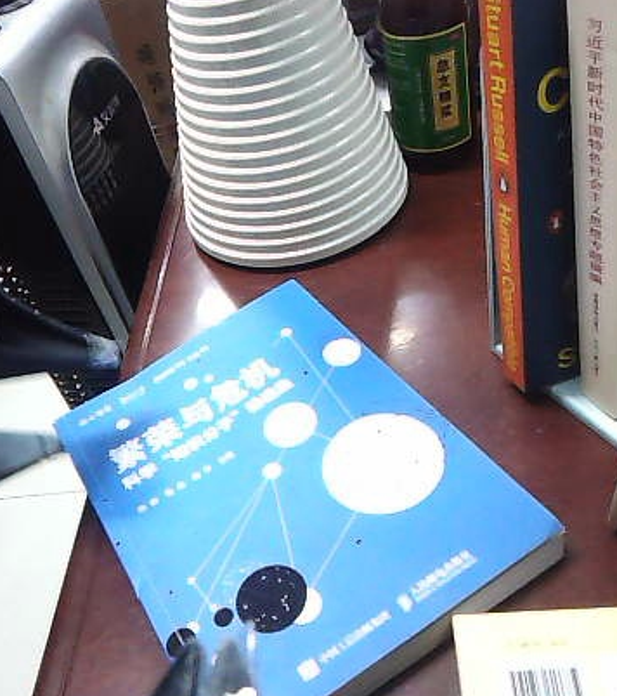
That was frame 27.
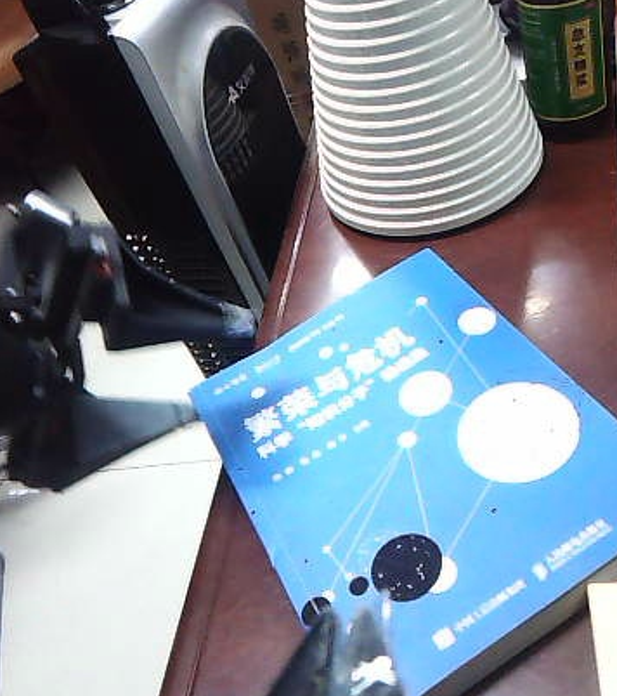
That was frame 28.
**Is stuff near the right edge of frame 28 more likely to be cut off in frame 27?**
no

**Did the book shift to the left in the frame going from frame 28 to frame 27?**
yes

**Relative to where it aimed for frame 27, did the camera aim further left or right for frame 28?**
left

